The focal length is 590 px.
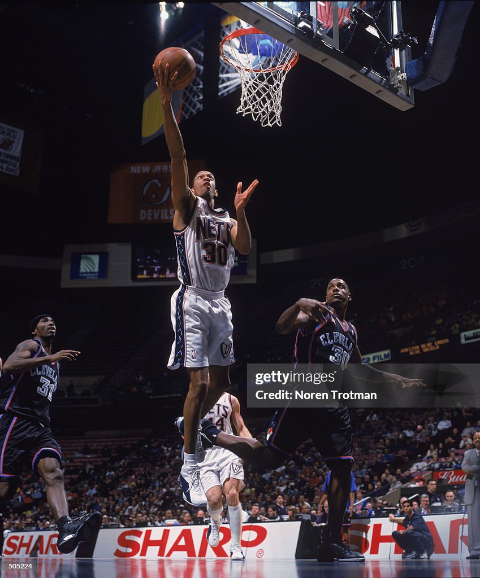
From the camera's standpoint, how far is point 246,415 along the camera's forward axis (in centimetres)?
2073

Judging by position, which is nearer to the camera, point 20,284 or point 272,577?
point 272,577

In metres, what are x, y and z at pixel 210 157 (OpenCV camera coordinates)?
(-1.03, -4.51, 20.38)

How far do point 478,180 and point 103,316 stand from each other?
16.7 metres

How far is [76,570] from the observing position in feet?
13.0

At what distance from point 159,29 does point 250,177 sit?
5523 millimetres

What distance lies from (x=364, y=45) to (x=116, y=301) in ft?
69.5

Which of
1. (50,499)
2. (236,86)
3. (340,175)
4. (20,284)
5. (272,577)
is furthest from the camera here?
(20,284)

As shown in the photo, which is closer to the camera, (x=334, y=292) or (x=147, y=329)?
(x=334, y=292)

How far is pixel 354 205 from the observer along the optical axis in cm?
2044

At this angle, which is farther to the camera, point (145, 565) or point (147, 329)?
point (147, 329)

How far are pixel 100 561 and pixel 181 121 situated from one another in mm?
13166

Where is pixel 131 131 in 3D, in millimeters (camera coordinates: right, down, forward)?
(-3919, -5705, 21438)

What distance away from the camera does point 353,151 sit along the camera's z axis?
59.3 feet

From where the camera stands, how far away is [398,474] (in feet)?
43.8

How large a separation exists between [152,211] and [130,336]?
28.4 ft

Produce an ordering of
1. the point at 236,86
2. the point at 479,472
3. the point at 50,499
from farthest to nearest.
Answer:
the point at 236,86
the point at 479,472
the point at 50,499

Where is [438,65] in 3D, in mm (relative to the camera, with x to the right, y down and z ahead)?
(2105, -2377, 6297)

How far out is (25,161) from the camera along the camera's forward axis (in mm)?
17562

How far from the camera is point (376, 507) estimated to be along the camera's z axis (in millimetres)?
11305

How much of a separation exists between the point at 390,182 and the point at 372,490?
10031 millimetres

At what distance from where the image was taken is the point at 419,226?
65.6 ft

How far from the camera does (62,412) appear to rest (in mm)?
22172
